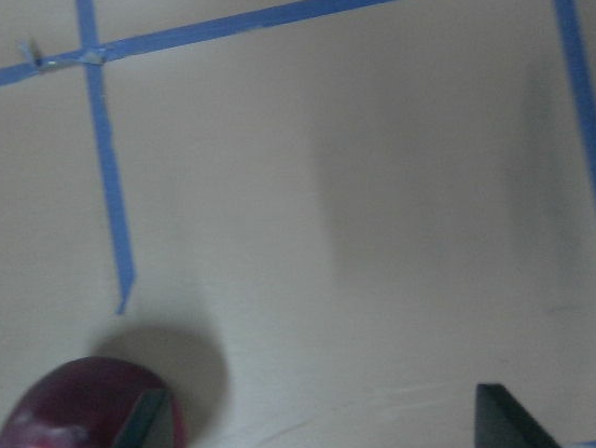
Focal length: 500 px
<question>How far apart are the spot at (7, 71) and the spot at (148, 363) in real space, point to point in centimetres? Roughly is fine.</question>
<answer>Roughly 18 cm.</answer>
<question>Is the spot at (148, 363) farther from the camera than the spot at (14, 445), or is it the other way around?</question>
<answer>The spot at (148, 363).</answer>
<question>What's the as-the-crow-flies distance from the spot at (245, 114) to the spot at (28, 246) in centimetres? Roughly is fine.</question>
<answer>Roughly 14 cm.</answer>
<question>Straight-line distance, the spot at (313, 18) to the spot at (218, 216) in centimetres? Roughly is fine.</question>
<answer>Roughly 11 cm.</answer>
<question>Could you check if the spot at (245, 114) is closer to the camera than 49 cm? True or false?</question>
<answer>True.</answer>
